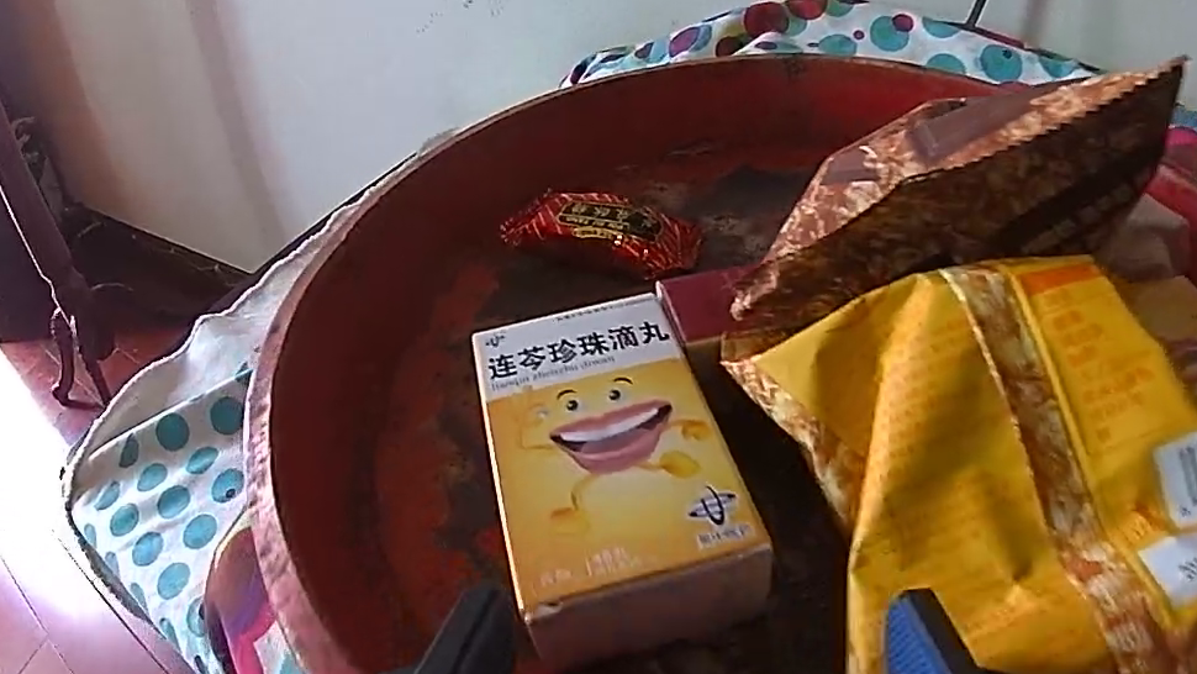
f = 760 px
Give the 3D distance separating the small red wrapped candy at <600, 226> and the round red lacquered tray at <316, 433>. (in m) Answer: The Euclidean distance from the small red wrapped candy at <600, 226> to the round red lacquered tray at <316, 433> measures 0.115 metres.
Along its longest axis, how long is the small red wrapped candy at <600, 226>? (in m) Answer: Based on the photo, the length of the small red wrapped candy at <600, 226> is estimated at 0.066 metres.
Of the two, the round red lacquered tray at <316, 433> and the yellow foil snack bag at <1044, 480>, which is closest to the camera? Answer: Measured from the camera, the closer of the round red lacquered tray at <316, 433> and the yellow foil snack bag at <1044, 480> is the yellow foil snack bag.
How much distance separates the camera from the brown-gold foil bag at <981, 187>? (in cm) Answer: Seen from the camera, the brown-gold foil bag at <981, 187> lies at a depth of 15.5 centimetres.
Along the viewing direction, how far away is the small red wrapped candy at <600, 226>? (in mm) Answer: The estimated depth of the small red wrapped candy at <600, 226> from the camera is 247 millimetres.
